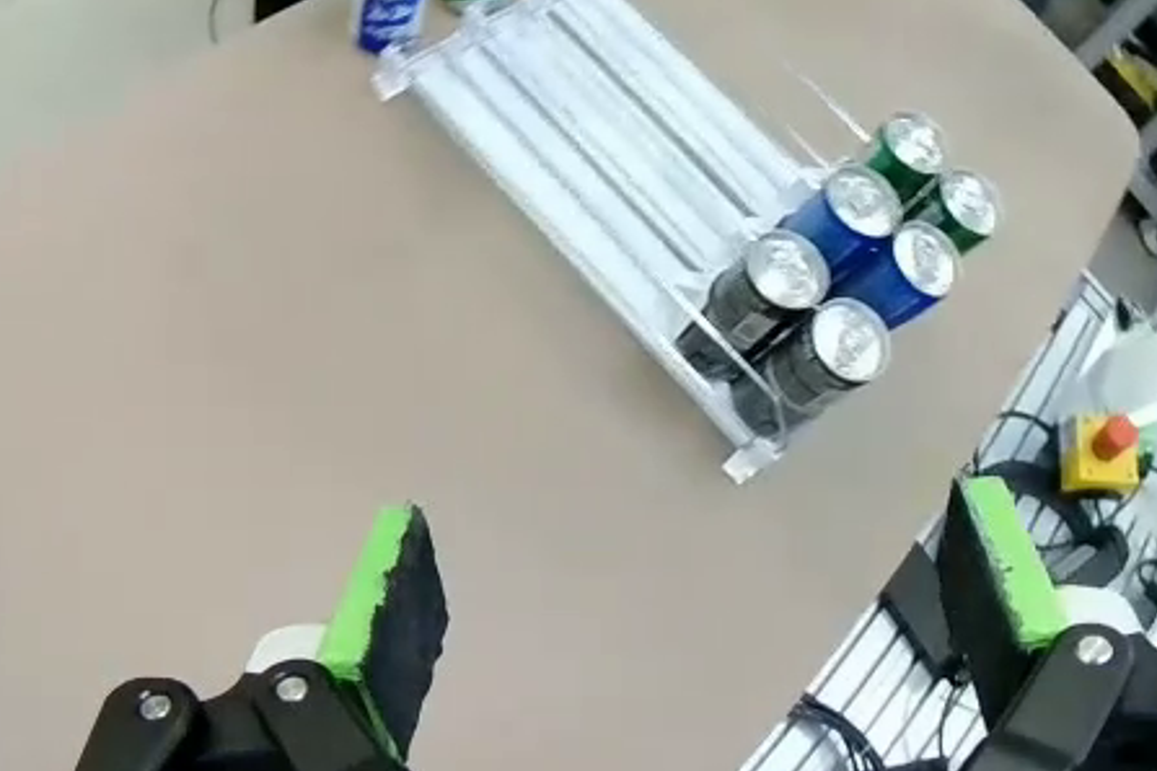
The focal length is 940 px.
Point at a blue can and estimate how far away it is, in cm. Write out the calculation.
Position in the image: (907, 280)
Opposite edges: (879, 253), (929, 306)
Size in the image = sqrt((929 - 879)**2 + (306 - 253)**2) = 73 px
Real size ~ 4.5 cm
Depth = focal length * real size / size in the image = 940 * 4.5 / 73 = 57.9 cm
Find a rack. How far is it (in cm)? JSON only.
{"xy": [573, 99], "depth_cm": 69.8}
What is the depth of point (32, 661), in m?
0.41
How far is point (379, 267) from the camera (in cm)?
59.0
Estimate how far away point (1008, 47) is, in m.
0.96
